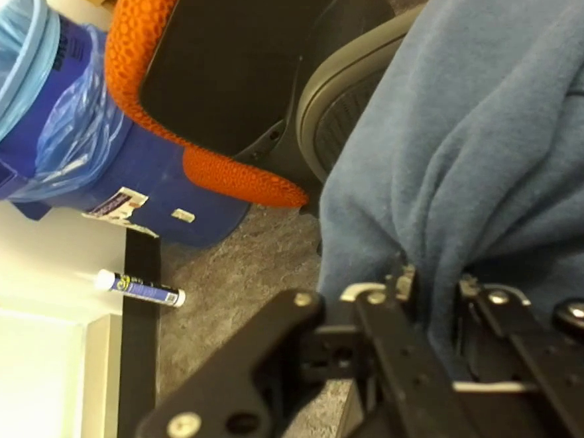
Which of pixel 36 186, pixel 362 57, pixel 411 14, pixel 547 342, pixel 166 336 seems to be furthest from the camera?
pixel 166 336

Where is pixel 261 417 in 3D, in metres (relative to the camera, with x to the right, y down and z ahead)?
(-0.005, 0.035, 0.088)

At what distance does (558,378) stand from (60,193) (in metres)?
1.45

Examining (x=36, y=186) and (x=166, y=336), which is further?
(x=166, y=336)

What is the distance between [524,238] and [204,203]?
153.0cm

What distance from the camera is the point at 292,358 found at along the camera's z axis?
0.11 m

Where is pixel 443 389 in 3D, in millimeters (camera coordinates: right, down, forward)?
(27, 30, 84)

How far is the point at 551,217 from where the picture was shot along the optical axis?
124mm

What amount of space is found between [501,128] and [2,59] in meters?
1.65

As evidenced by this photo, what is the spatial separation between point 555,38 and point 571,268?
0.206 ft

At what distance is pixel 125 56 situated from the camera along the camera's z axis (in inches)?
23.85

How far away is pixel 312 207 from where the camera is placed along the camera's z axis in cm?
102.9

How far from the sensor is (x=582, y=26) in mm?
122

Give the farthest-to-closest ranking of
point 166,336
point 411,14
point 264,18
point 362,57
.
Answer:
point 166,336 > point 264,18 > point 362,57 > point 411,14

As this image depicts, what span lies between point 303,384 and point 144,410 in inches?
69.02

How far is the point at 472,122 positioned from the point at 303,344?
0.255ft

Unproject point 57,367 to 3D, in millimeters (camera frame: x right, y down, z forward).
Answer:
(-748, 476, 1638)

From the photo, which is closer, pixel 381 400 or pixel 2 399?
pixel 381 400

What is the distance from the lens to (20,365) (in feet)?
5.09

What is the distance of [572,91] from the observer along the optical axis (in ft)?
0.41

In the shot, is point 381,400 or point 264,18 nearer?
point 381,400

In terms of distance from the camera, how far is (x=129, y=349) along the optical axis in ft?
5.68

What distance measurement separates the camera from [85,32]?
1.31m
